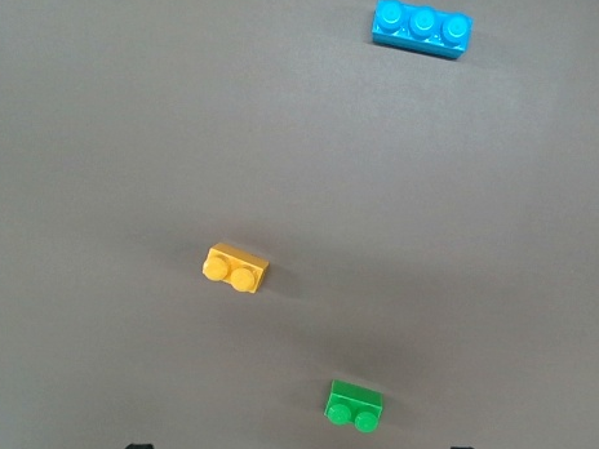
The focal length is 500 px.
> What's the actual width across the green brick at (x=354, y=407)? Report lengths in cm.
Just about 6.5 centimeters.
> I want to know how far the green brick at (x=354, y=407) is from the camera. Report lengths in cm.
That's 57.9 centimeters.
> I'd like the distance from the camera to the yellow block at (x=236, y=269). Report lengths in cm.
About 54.0 centimeters from the camera.
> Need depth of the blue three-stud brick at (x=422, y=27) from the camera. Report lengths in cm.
That's 47.4 centimeters.
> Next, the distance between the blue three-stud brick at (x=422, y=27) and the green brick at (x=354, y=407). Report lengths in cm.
My estimate is 40.8 centimeters.
